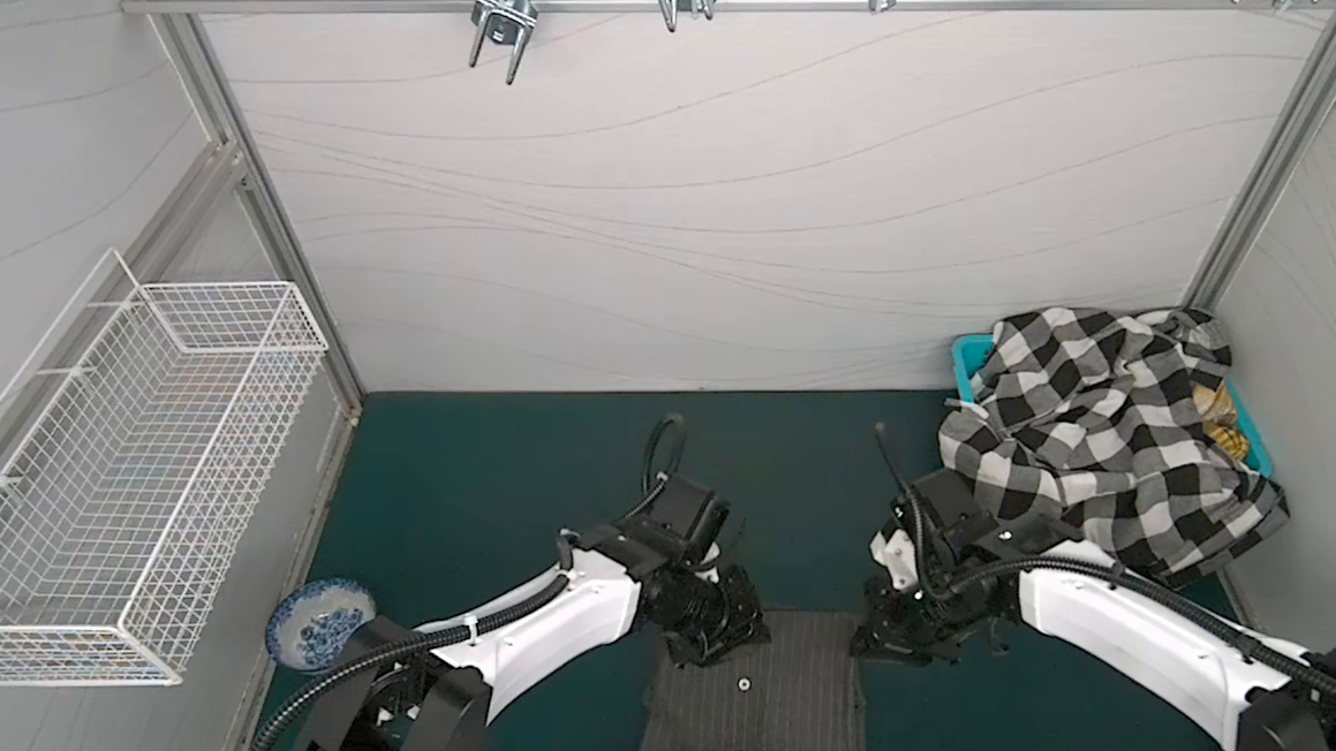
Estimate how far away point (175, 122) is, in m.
0.894
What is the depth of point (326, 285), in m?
1.128
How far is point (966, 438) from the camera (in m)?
1.053
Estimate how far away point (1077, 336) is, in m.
1.102
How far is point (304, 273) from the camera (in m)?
1.093
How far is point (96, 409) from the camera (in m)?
0.723
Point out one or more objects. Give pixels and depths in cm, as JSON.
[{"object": "yellow patterned cloth", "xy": [1214, 406], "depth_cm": 108.0}, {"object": "teal plastic basket", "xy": [970, 351], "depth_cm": 116.9}, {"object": "white wire basket", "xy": [84, 528], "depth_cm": 69.5}]
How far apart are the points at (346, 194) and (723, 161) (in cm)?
45.9
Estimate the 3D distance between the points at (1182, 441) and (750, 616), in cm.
58.7
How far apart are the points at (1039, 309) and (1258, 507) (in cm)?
37.8
